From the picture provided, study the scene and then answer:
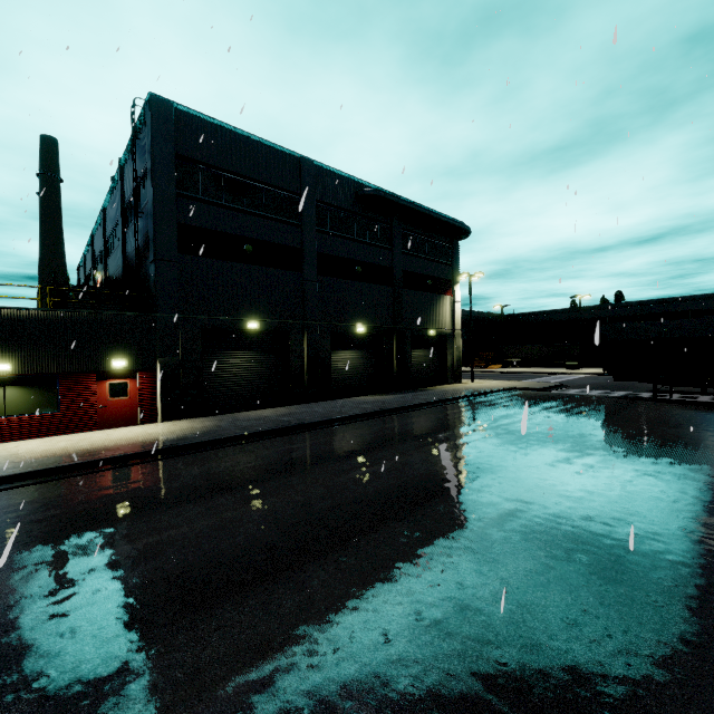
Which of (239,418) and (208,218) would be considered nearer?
(239,418)

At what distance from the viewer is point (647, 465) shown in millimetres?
9461

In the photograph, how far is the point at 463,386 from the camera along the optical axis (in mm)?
29547

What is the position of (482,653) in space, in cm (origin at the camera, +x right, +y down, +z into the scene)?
(131, 309, 372)

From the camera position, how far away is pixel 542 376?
4197cm

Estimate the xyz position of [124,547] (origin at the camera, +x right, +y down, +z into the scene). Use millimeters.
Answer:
(-3917, 3203, 6012)

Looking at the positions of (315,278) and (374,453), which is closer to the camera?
(374,453)

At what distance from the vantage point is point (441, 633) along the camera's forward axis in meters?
4.00

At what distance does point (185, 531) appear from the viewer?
21.3ft

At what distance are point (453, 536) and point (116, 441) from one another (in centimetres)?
1220

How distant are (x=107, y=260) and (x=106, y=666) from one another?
31.6m

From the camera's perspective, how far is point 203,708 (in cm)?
320

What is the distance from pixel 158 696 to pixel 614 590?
5.34 metres

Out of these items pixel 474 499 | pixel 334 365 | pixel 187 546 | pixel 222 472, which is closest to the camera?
pixel 187 546

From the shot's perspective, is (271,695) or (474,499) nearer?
(271,695)

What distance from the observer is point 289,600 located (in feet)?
15.1

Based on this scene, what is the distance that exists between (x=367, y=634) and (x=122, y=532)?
507 centimetres

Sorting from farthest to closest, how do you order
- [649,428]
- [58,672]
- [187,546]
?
[649,428], [187,546], [58,672]

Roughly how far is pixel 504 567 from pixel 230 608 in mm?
3804

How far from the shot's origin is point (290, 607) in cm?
447

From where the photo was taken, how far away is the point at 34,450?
11750mm

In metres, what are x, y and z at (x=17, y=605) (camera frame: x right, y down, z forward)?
(-4.41, 3.22, 4.64)

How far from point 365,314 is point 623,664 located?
22.5 meters
